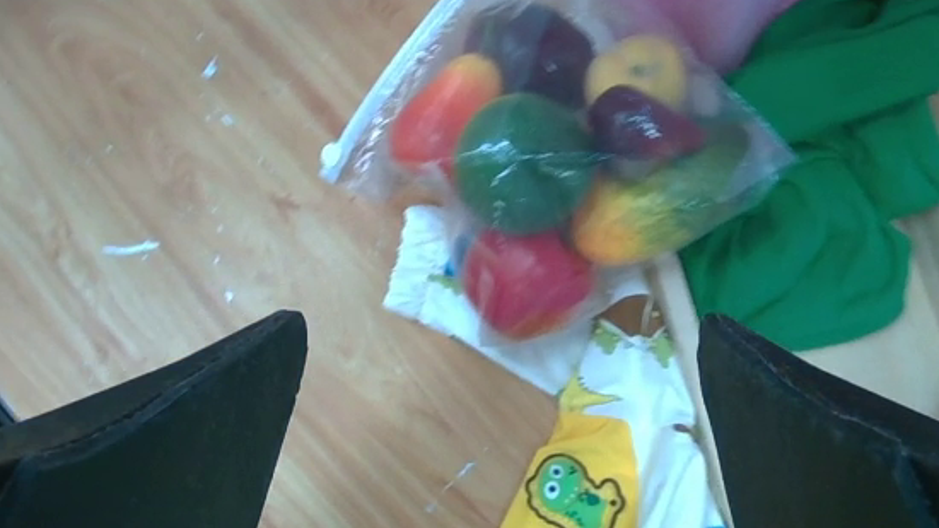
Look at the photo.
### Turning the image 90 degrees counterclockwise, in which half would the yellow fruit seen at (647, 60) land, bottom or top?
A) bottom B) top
B)

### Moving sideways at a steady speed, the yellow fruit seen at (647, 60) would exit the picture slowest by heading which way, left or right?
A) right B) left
B)

